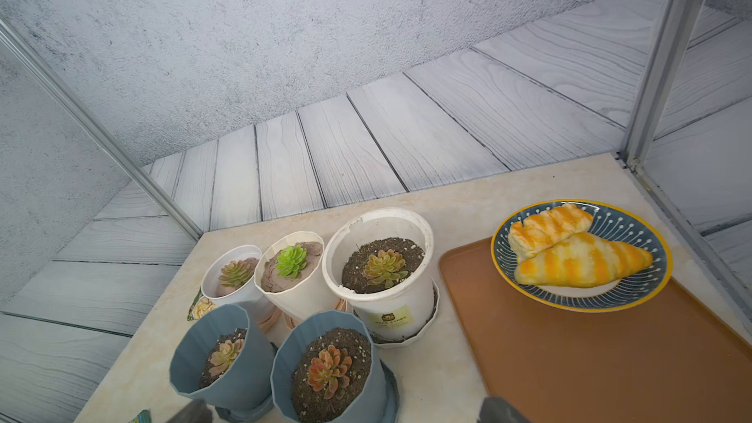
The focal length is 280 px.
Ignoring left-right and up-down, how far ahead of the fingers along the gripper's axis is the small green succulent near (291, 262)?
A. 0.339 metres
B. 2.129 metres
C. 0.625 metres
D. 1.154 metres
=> A. 0.339 metres
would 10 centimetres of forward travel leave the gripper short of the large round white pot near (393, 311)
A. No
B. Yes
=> B. Yes
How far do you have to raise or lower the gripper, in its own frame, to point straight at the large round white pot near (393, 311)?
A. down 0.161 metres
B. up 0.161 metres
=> A. down 0.161 metres
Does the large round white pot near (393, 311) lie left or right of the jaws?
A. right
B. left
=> A. right
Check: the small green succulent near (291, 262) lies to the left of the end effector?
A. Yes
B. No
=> A. Yes
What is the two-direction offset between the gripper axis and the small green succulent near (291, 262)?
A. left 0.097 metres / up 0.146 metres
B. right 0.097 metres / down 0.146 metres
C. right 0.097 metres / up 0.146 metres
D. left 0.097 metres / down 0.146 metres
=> D. left 0.097 metres / down 0.146 metres
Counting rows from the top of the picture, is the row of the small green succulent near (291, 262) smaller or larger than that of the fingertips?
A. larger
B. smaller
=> B. smaller
